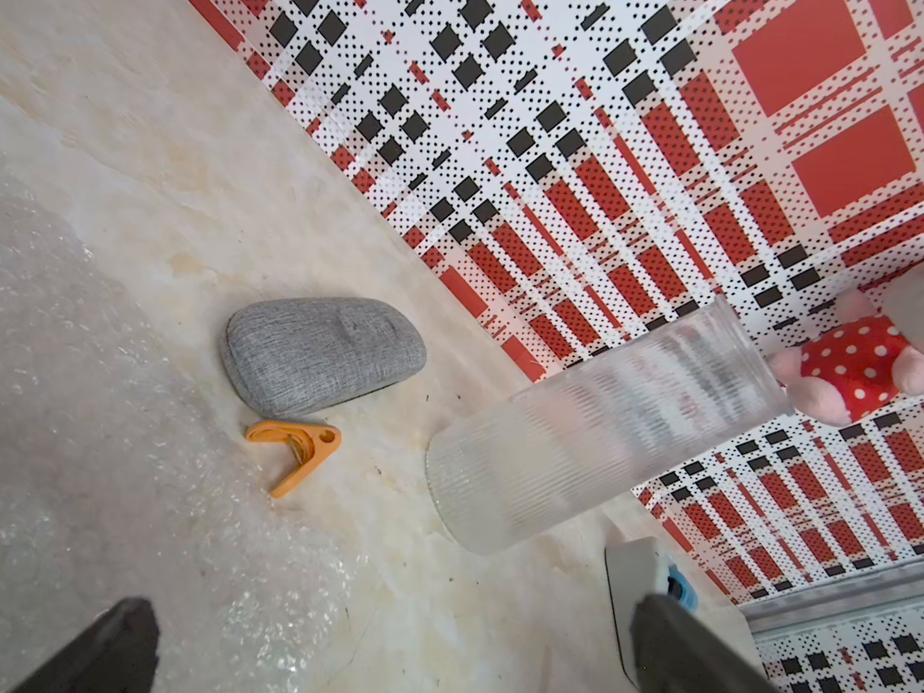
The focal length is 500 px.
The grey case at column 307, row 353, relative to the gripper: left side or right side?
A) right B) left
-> B
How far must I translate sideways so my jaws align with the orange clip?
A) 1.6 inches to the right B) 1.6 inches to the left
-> B
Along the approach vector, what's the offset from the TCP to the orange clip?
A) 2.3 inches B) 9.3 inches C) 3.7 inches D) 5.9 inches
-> D
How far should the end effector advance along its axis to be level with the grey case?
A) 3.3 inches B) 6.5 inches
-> B
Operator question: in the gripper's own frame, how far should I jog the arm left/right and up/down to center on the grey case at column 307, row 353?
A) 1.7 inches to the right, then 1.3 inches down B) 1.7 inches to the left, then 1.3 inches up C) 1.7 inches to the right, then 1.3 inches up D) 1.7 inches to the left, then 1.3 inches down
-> D
